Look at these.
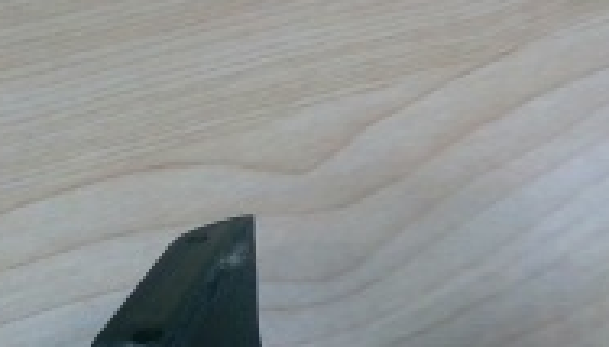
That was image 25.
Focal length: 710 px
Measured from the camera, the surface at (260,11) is 17 centimeters away.
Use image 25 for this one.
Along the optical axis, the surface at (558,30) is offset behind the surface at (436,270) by 3 centimeters.
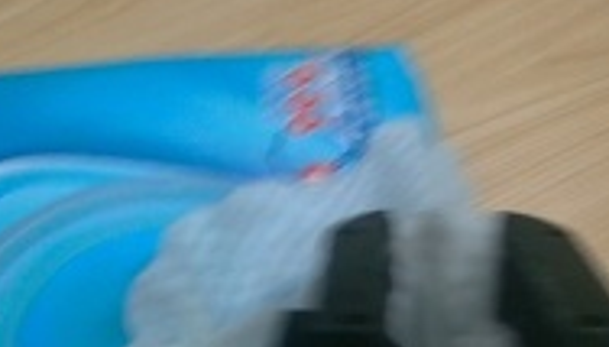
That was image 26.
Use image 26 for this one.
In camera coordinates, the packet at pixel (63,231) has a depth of 14 centimeters.
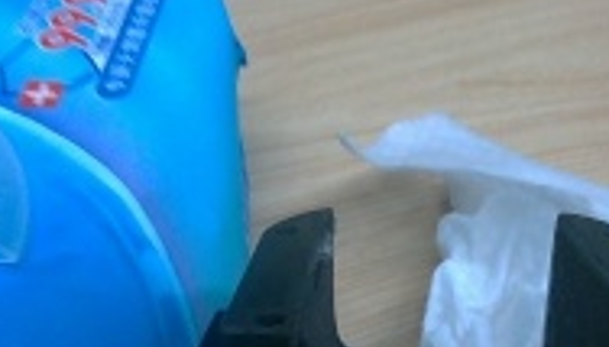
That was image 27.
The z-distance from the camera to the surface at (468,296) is 16 centimeters.
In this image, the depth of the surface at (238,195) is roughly 14 centimeters.
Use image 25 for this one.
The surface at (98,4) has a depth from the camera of 18 centimeters.
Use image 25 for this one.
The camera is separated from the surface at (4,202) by 15 centimeters.
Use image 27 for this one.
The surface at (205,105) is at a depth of 14 centimeters.
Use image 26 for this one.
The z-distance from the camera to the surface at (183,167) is 15 centimeters.
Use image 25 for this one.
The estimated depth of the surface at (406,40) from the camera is 17 centimeters.
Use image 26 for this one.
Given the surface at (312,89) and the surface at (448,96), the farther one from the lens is the surface at (448,96).
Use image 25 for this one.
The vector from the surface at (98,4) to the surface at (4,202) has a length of 6 centimeters.
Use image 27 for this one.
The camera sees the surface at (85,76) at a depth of 13 centimeters.
